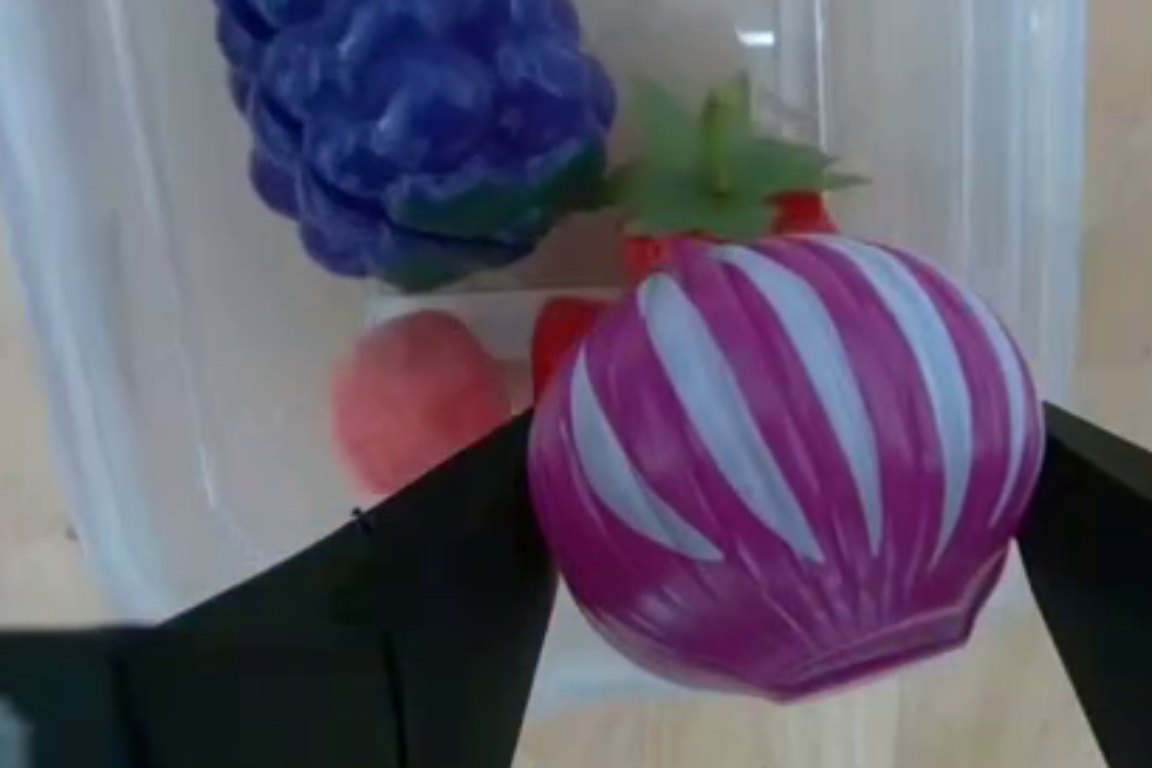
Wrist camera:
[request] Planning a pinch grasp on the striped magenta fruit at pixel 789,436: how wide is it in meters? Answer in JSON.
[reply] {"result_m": 0.046}
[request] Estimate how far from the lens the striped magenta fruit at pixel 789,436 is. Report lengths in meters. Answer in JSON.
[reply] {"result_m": 0.074}
